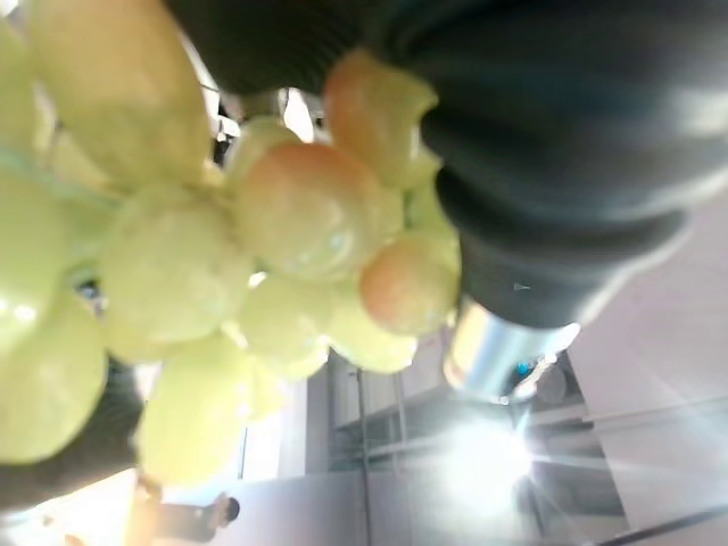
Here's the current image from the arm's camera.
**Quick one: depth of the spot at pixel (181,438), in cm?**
8.7

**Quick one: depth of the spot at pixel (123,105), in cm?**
6.6

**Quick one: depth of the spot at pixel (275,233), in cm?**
6.7

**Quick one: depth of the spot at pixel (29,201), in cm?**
6.4

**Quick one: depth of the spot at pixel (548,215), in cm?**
5.2

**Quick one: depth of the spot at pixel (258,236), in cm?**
6.9

